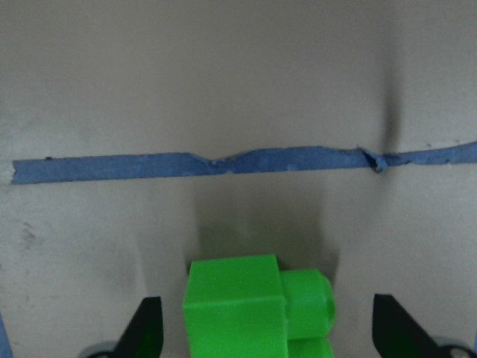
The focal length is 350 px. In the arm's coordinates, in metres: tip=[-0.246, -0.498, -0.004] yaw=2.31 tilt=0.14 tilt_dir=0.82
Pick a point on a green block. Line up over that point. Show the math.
Green block: pixel (249, 306)
Going straight down, the gripper lands at: (265, 303)
Gap right in the image ≈ -0.008 m
Gap up in the image ≈ 0.019 m
Image right, in the arm's axes = (cos(yaw), sin(yaw)) = (cos(2.31), sin(2.31)) = (-0.674, 0.739)
Image up, in the arm's axes = (-sin(yaw), cos(yaw)) = (-0.739, -0.674)
Move = gap right × image right + gap up × image up = -0.008 × (-0.674, 0.739) + 0.019 × (-0.739, -0.674) = (-0.009, -0.019) m
Target = tip + move = (-0.246, -0.498) + (-0.009, -0.019) = (-0.255, -0.517) m
Distance to move = √((-0.009)² + (-0.019)²) = 0.021 m
Already lined up (within 0.02 m)? 0.021 ≥ 0.02, so no
